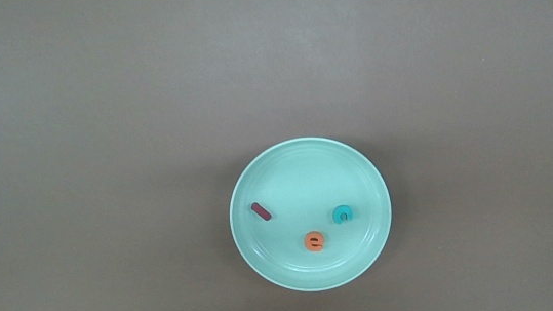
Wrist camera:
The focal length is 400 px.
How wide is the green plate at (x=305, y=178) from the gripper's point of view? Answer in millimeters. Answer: 196 mm
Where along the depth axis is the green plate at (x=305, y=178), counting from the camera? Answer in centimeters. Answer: 49.8 cm
